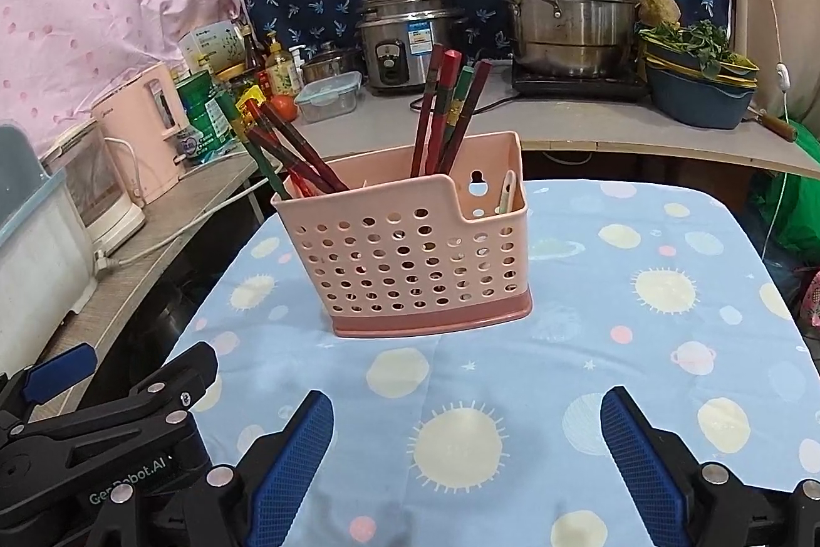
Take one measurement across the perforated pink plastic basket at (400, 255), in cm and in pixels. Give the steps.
Physical size ≈ 15.9 cm
Edge pixels: (392, 148), (421, 334)
Apparent size = √((421 − 392)² + (334 − 148)²) = 188 px
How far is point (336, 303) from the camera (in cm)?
32.4
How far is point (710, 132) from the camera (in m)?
0.564
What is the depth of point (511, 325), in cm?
32.9
